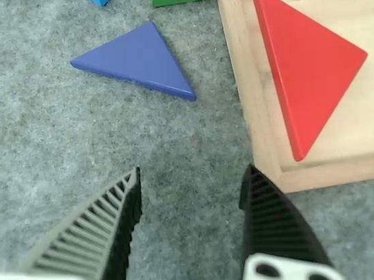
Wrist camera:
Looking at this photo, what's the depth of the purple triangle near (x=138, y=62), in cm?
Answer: 12.6 centimeters
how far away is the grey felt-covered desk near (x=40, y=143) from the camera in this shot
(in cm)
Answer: 12.0 centimeters
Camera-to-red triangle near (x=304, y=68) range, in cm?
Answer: 13.0 centimeters
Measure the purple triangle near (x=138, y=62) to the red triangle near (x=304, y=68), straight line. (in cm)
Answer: 6.9 centimeters
